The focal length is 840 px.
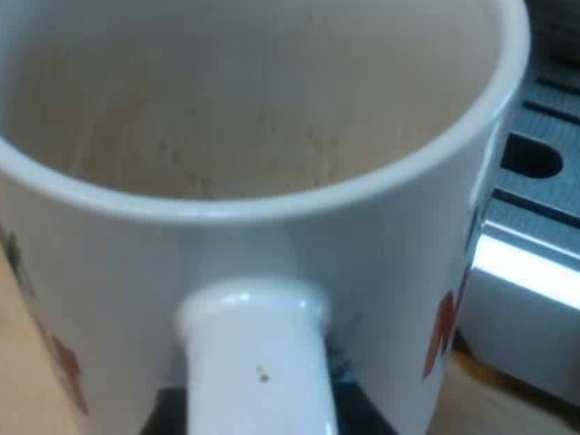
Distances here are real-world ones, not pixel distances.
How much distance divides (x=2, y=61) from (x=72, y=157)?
26 mm

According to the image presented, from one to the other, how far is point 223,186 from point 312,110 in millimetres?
26

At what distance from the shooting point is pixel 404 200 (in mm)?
104

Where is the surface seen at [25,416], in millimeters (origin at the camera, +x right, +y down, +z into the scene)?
(-92, 69, 289)

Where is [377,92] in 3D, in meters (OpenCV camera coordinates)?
(0.016, -0.023, 0.158)

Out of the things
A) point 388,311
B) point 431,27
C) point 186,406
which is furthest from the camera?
point 431,27

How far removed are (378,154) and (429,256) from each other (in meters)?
0.043

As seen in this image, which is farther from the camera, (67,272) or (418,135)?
(418,135)

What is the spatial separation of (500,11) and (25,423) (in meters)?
0.225

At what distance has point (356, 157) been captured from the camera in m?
0.166

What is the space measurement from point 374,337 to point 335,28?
61 millimetres

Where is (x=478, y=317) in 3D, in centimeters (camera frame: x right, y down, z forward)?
(6.2, 3.3, 28.2)

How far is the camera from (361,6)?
0.153 meters

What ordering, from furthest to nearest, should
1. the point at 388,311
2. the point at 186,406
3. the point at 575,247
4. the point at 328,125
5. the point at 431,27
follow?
the point at 575,247
the point at 328,125
the point at 431,27
the point at 388,311
the point at 186,406

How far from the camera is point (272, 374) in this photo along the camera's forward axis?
0.310ft

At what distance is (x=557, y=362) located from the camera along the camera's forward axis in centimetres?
27.5

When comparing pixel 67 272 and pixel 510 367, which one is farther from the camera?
pixel 510 367

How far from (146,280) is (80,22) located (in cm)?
6.0

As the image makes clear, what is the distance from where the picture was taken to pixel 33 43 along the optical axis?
0.138 meters

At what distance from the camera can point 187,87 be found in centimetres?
16.7

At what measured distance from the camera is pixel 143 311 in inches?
4.36

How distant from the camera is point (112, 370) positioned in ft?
0.412

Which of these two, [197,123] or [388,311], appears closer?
[388,311]
